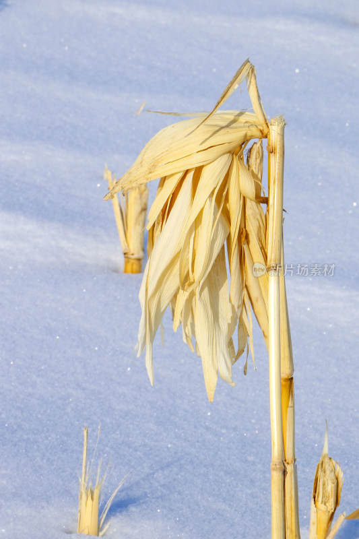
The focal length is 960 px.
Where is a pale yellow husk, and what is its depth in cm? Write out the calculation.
Location: (205, 233)
Endpoints: (210, 400), (245, 63)
Span in the image = sqrt((245 - 210)**2 + (400 - 63)**2) = 339 px
Real span ~ 31.0 cm
Depth = focal length * real span / span in the image = 960 * 31.0 / 339 = 87.8 cm
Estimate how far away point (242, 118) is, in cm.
86.0
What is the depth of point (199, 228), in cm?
87.4
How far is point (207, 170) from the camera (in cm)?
85.5
